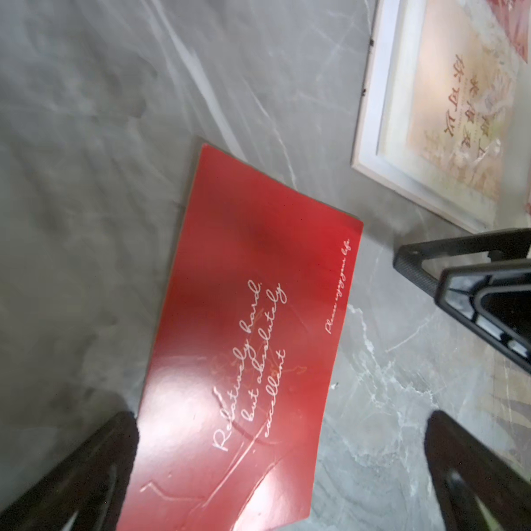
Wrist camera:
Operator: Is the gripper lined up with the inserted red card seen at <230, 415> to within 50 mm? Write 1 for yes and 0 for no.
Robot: 1
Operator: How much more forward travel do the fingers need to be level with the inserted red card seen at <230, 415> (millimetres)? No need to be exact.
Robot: 20
